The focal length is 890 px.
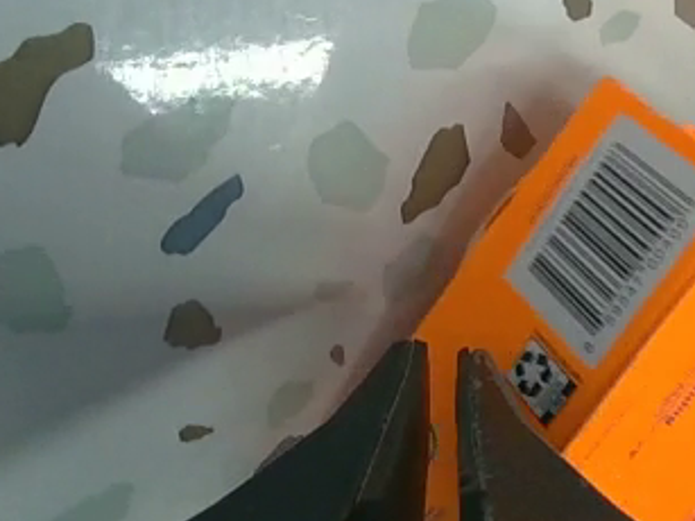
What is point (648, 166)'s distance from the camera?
5.60 inches

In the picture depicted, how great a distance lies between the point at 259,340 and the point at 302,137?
0.125 feet

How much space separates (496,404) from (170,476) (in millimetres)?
73

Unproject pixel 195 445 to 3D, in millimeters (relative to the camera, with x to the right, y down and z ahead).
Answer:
(-26, 33, 166)

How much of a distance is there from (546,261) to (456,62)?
0.040 meters

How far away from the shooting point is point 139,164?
137 mm

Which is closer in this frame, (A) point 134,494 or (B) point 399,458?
(B) point 399,458

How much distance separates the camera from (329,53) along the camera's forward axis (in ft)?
0.473

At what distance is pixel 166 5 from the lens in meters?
0.128

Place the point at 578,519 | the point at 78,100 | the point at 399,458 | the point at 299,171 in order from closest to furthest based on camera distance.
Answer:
the point at 578,519 → the point at 399,458 → the point at 78,100 → the point at 299,171

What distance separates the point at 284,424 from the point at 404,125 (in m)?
0.062

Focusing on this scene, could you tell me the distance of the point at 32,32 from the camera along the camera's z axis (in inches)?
4.77

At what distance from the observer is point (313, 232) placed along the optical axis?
0.519 feet

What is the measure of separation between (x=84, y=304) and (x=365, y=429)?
0.056m

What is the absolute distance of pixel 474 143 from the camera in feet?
0.555

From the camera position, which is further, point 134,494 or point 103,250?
point 134,494

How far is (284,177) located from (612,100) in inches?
2.30

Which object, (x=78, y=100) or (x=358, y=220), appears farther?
(x=358, y=220)

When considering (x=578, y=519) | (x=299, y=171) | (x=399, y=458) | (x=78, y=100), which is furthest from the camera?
(x=299, y=171)

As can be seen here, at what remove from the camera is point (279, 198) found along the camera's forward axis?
152 mm

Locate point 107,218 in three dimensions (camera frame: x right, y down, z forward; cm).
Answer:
(-3.5, -0.6, 13.8)

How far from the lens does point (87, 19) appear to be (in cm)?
12.4

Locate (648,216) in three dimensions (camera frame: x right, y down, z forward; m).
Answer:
(0.050, -0.007, 0.141)
